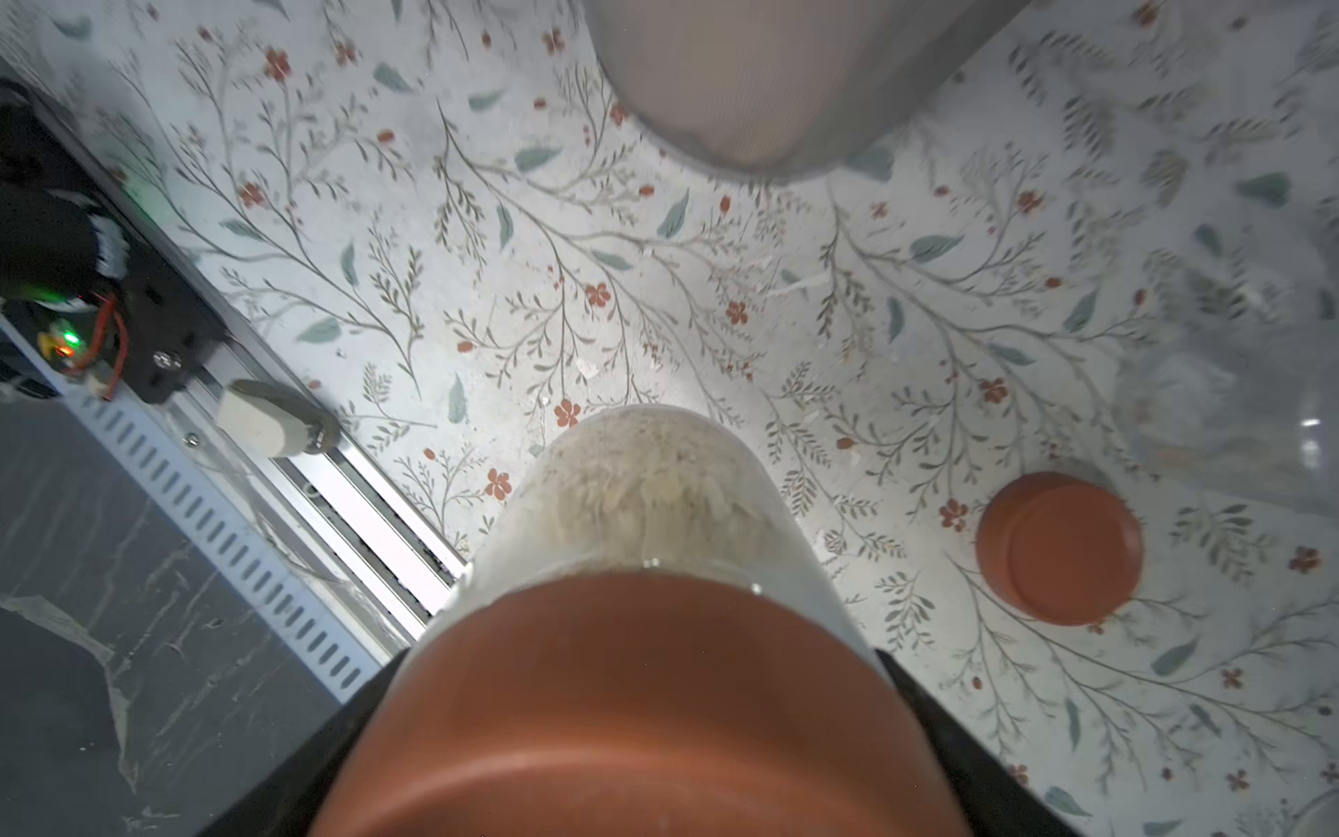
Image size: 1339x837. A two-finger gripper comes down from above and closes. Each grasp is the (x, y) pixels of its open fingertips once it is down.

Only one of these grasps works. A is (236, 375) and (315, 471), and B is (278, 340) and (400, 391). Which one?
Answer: A

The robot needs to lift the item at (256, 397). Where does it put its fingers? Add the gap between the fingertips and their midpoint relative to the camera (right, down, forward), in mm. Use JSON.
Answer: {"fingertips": [[259, 461], [310, 378]], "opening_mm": 63, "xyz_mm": [-236, 6, 304]}

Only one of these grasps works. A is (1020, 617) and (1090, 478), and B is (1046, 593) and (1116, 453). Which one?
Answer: A

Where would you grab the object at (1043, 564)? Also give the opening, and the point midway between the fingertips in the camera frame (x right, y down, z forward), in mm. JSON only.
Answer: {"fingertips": [[1018, 616], [1081, 474]], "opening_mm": 90, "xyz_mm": [248, 78, 289]}

